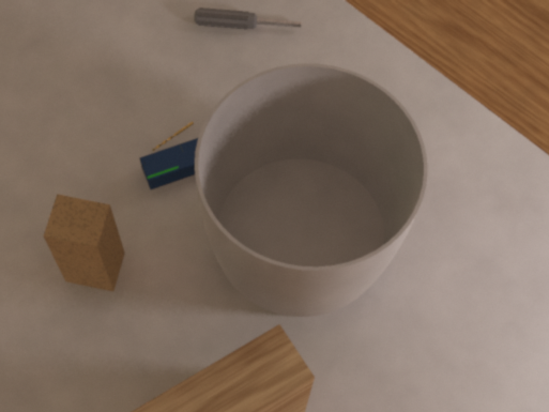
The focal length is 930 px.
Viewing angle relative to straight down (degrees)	25
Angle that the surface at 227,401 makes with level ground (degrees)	0
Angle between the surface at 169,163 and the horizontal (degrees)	0
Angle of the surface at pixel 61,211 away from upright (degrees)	90
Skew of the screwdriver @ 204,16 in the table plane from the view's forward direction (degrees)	89
